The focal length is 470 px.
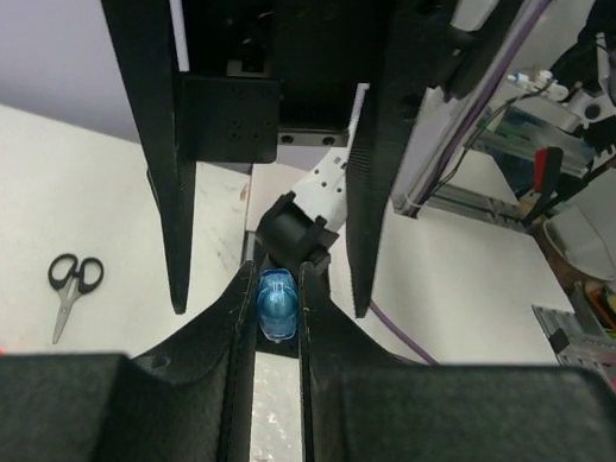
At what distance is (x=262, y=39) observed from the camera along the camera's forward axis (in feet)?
0.54

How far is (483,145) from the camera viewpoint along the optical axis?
48.93 inches

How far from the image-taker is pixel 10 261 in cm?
52.1

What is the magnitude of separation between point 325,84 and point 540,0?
0.59 m

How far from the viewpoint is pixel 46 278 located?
52.3 centimetres

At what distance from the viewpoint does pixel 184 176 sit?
17.3 centimetres

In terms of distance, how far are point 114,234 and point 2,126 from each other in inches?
10.47

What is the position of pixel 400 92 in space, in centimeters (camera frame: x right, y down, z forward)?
(3.2, -4.9, 16.0)

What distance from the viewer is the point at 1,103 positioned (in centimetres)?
74.2

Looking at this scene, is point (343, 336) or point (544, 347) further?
point (544, 347)

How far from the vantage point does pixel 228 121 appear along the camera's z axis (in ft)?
0.62

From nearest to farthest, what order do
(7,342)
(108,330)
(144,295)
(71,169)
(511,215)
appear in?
(7,342), (108,330), (144,295), (71,169), (511,215)

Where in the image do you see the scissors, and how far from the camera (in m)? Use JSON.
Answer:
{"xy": [70, 288], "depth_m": 0.523}

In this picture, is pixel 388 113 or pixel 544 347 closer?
pixel 388 113

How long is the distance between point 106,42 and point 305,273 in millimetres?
696

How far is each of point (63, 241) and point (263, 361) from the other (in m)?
0.29

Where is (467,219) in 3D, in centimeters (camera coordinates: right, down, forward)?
(32.6, -2.5, 94.8)

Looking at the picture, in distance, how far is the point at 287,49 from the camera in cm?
16.0
